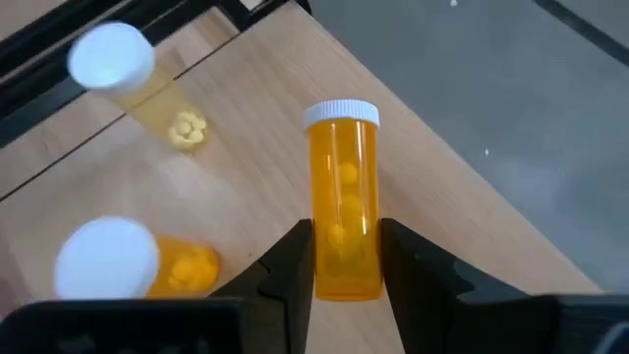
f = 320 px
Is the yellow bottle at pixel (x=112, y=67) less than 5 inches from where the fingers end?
yes
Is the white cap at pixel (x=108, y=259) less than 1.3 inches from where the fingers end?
no
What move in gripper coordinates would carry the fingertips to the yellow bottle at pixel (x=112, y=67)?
3.2 inches left, 2.1 inches up, 0.7 inches forward
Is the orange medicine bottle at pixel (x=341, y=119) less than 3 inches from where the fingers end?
yes
